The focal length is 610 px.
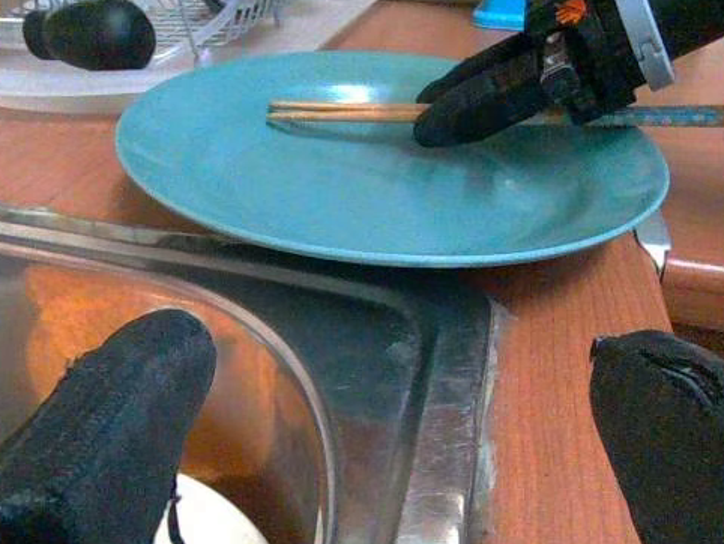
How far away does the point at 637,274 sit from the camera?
0.826 feet

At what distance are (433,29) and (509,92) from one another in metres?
0.354

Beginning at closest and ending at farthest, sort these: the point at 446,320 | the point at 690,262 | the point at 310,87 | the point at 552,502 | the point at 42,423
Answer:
the point at 42,423
the point at 552,502
the point at 446,320
the point at 690,262
the point at 310,87

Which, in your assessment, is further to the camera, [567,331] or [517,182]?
[517,182]

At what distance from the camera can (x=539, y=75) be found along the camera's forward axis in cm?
25.5

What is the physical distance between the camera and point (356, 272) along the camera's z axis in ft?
0.762

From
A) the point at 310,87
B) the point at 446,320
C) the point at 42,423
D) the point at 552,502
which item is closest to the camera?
the point at 42,423

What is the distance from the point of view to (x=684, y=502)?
7.5 centimetres

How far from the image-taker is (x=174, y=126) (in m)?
0.284

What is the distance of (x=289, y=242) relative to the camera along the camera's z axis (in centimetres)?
18.8

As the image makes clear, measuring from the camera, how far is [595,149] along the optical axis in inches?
11.33

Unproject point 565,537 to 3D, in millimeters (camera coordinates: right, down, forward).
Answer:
(52, 68, 153)

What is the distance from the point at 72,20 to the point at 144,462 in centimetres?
36.4

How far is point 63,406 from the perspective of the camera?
0.220 feet

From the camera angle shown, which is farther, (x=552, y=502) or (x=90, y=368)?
(x=552, y=502)

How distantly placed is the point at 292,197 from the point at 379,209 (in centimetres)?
3.9

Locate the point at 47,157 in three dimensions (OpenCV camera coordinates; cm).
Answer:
(-17.2, -6.3, 32.7)

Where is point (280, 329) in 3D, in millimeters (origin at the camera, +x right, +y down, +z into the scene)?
(-28, 20, 208)

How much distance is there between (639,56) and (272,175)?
0.163 m

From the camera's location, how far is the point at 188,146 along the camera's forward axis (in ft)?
0.918

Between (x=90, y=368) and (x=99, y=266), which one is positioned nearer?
(x=90, y=368)

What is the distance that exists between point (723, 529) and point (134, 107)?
0.899 feet

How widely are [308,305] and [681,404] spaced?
0.153m
